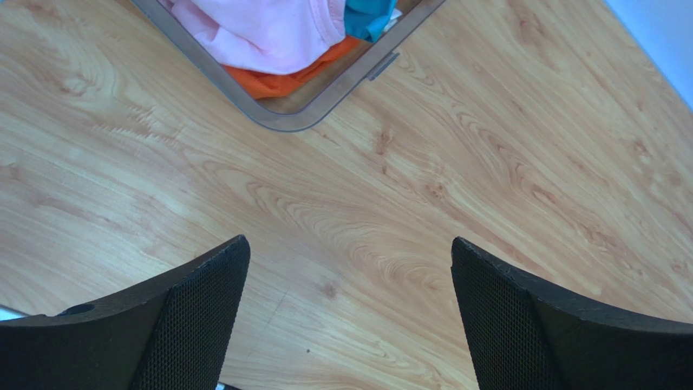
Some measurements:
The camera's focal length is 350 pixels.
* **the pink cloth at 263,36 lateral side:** left
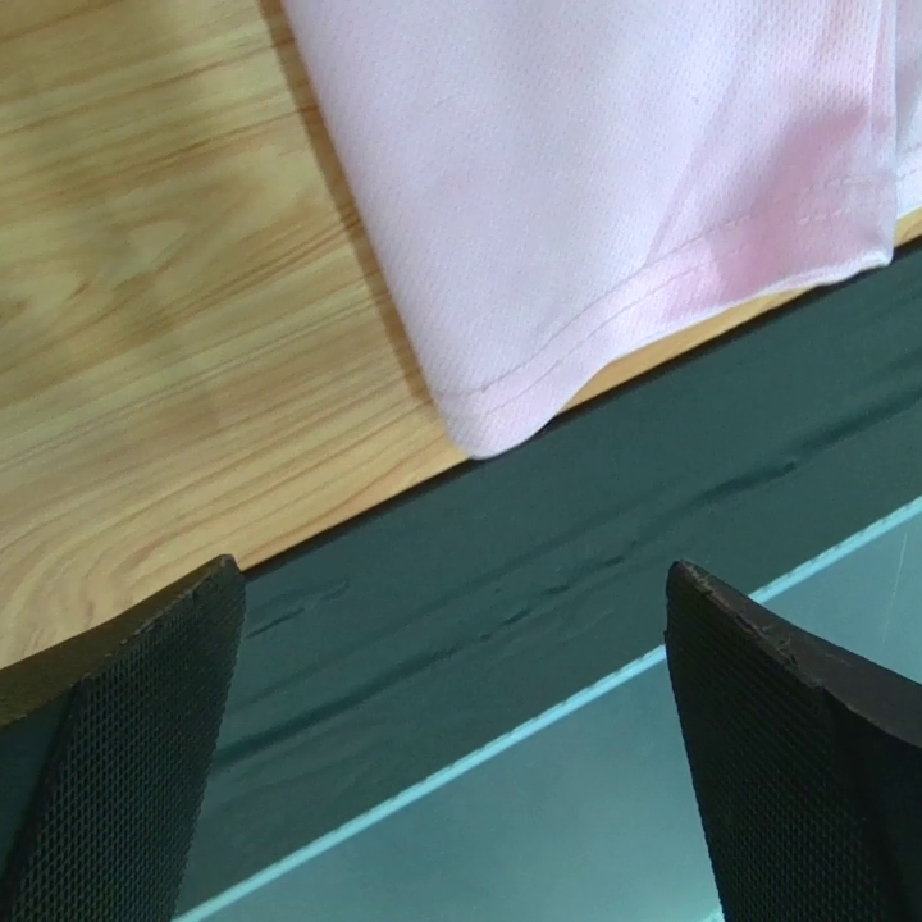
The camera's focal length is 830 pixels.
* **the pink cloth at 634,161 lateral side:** right
